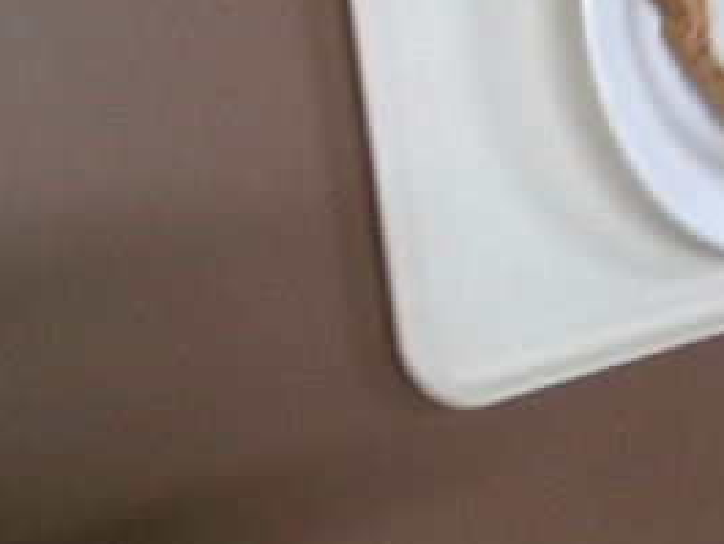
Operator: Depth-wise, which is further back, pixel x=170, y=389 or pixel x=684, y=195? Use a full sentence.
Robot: Between pixel x=170, y=389 and pixel x=684, y=195, the greater distance from the camera belongs to pixel x=684, y=195.
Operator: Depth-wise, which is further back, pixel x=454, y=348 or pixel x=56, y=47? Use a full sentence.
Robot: Between pixel x=454, y=348 and pixel x=56, y=47, the greater distance from the camera belongs to pixel x=454, y=348.
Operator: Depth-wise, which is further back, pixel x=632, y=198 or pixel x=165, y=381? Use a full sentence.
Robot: Between pixel x=632, y=198 and pixel x=165, y=381, the greater distance from the camera belongs to pixel x=632, y=198.
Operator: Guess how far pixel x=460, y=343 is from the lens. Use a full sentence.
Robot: The distance from the camera to pixel x=460, y=343 is 41.6 cm.
